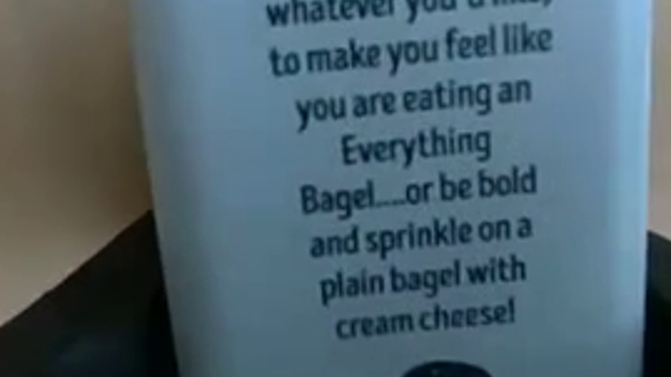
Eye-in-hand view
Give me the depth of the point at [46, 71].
about 10.0 cm

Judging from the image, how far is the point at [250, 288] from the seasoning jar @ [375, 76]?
about 2.1 cm

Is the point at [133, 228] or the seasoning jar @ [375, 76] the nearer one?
the seasoning jar @ [375, 76]

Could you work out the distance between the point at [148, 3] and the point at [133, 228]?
about 4.1 cm

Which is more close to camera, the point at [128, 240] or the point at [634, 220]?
the point at [634, 220]

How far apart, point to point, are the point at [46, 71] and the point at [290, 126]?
about 5.0 cm

